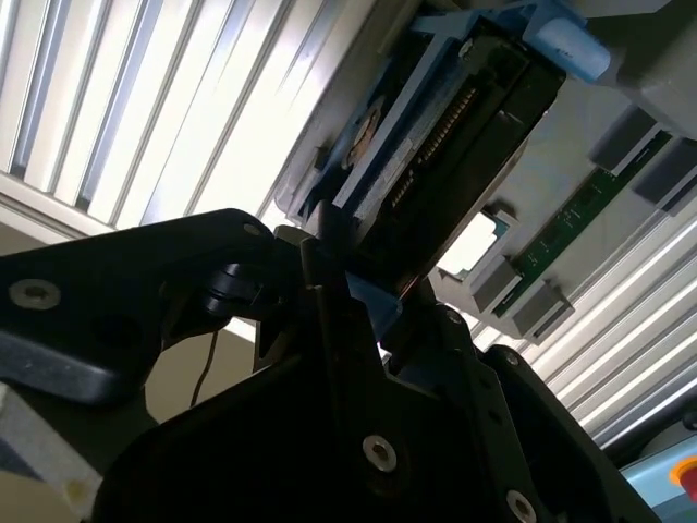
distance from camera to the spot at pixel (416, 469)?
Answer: 6.7 cm
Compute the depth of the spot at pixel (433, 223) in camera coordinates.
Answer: 12.2 cm
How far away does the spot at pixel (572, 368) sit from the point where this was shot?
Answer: 33.6 cm
